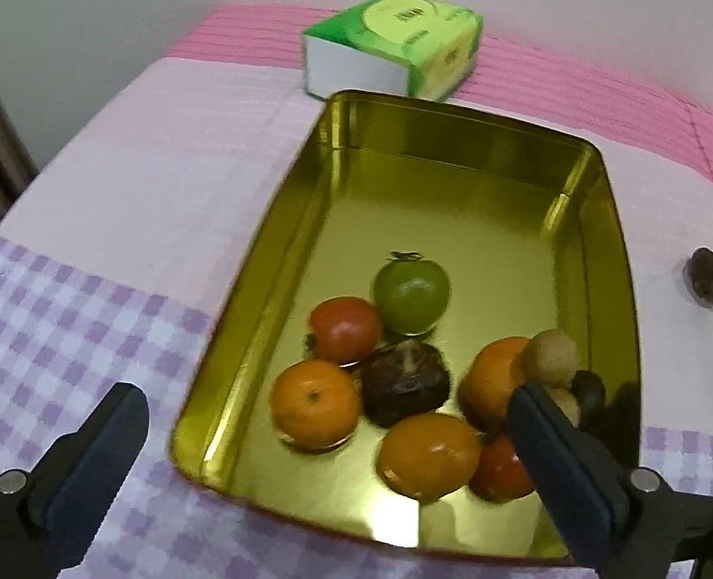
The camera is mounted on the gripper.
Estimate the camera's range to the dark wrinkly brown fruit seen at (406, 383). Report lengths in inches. Maybe 6.9 inches.
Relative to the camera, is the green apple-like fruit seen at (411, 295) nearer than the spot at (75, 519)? no
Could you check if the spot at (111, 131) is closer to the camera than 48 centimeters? yes
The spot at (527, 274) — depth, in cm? About 24.4 centimeters from the camera.
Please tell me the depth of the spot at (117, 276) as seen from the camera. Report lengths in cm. That's 23.4 centimeters.
